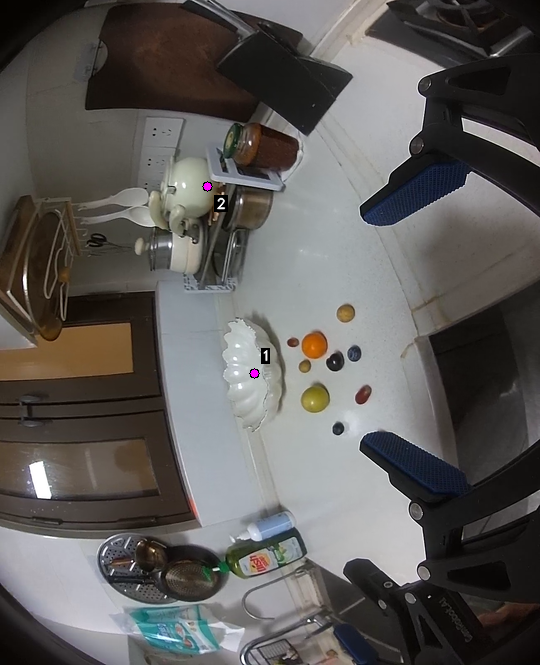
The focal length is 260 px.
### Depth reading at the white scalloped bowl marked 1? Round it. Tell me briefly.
It's about 71 cm away.

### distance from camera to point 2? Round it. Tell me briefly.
Its depth is about 49 cm.

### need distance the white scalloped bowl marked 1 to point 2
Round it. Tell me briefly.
Straight line: 50 cm.

